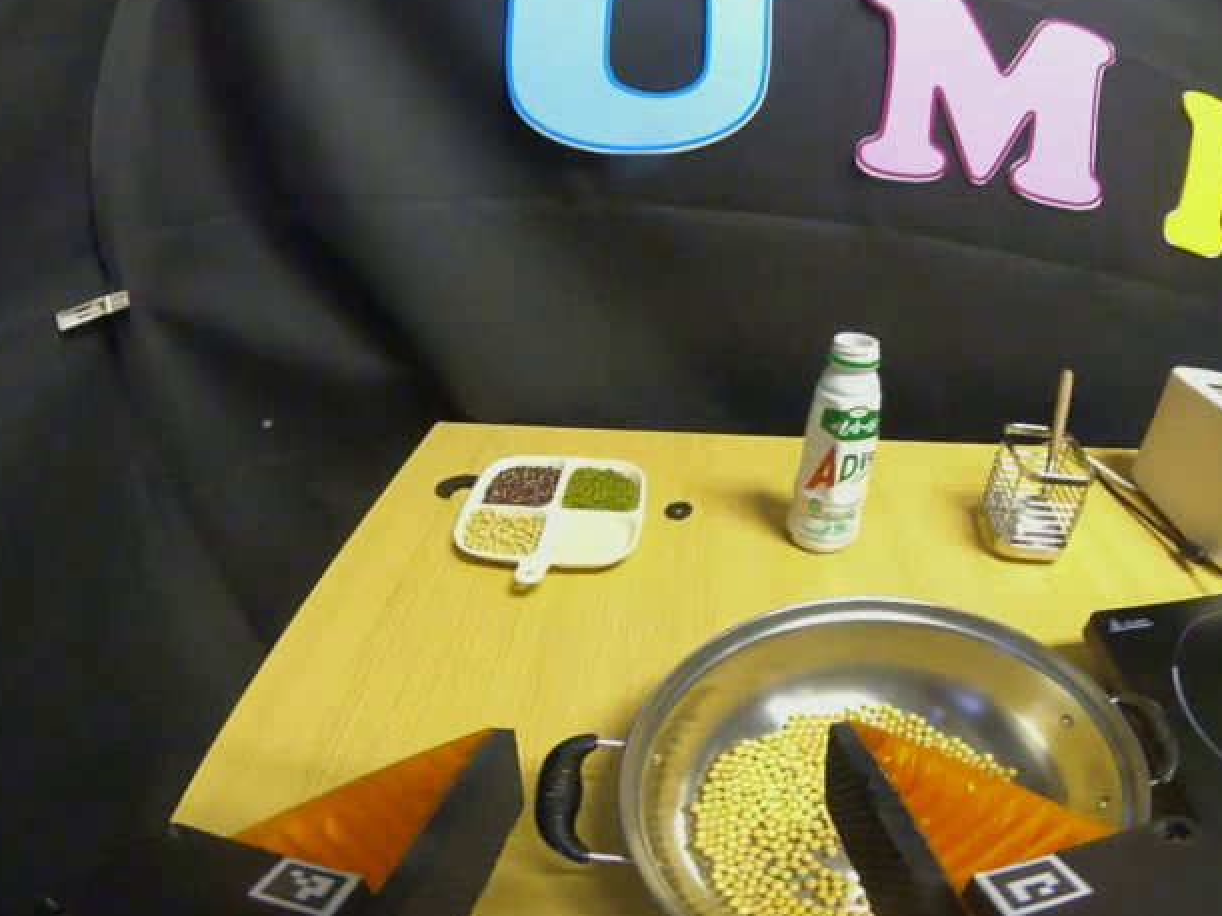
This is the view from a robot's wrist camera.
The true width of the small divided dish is 164 mm.
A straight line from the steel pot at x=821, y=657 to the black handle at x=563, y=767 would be 184 mm long.
